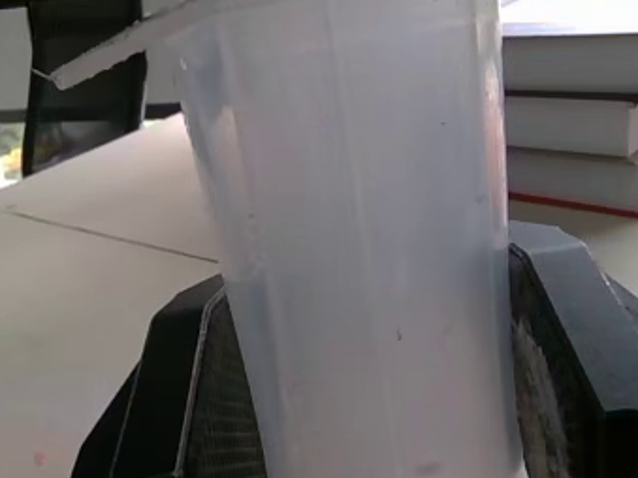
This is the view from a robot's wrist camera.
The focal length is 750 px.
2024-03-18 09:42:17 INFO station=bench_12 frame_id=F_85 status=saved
Operator: how far the point @ <362, 307> from the surface at <347, 70>
Robot: 24 millimeters
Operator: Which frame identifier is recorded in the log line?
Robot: F_85
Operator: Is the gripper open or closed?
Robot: Partly open, around an object
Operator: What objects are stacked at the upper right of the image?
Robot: Apparently books
Operator: Could you estimate how far the surface at <322, 334> is from the camera?
Robot: 80 millimeters
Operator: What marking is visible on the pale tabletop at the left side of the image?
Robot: A thin, dark line runs diagonally across the surface.
